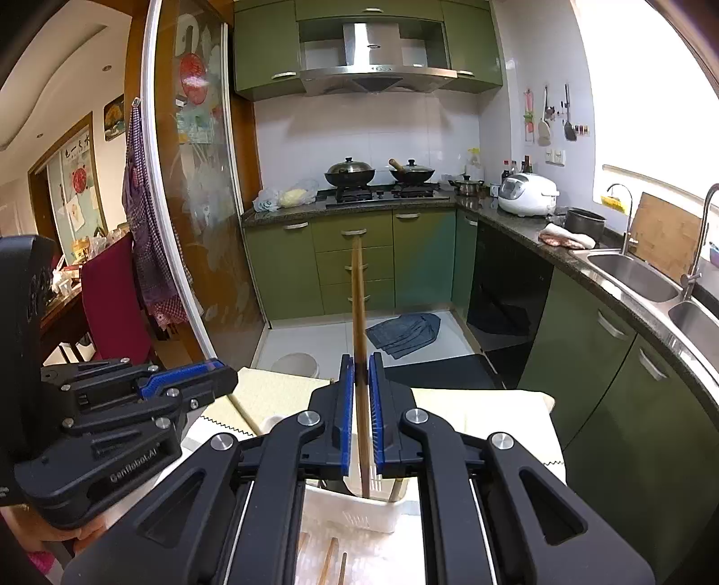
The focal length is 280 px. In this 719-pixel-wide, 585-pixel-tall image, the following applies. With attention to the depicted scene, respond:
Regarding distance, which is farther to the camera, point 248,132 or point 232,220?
point 248,132

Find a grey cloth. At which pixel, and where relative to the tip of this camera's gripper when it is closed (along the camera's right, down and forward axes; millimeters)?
(405, 329), offset (312, 171, 1649)

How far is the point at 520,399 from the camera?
0.391 meters

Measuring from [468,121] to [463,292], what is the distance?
137.4 centimetres

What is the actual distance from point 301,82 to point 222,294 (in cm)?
136.6

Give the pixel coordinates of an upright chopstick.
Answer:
(358, 306)

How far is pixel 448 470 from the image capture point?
0.057 meters

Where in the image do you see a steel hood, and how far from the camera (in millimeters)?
(373,74), 1238 millimeters

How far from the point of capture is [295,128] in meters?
1.700

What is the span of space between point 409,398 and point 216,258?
1.328 m

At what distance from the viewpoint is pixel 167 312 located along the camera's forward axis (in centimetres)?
108.1

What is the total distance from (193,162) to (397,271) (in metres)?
1.300

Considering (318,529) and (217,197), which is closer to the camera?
(318,529)

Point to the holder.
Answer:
(360,511)

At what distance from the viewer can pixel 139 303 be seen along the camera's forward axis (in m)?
1.036

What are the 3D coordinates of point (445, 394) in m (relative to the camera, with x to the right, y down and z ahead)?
(0.149, 0.165, 0.432)

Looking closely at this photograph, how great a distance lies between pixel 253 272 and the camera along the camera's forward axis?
1655 mm

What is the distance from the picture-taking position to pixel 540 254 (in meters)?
0.801

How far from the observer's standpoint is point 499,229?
3.521ft

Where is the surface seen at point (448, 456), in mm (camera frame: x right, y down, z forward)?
(24, 43, 62)

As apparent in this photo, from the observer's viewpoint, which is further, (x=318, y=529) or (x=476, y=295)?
(x=476, y=295)
